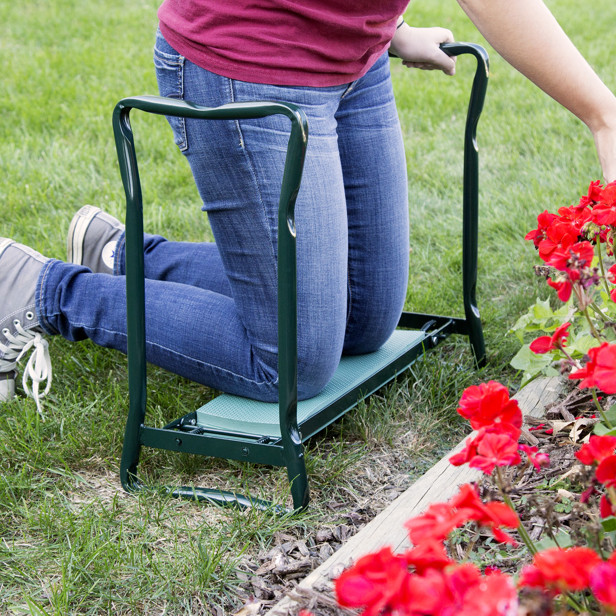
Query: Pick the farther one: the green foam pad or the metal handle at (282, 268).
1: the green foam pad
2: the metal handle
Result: 1
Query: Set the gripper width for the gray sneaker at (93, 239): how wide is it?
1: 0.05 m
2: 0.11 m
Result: 2
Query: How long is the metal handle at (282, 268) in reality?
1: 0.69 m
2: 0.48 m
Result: 2
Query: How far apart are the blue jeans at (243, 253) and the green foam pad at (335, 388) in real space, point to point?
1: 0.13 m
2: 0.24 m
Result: 2
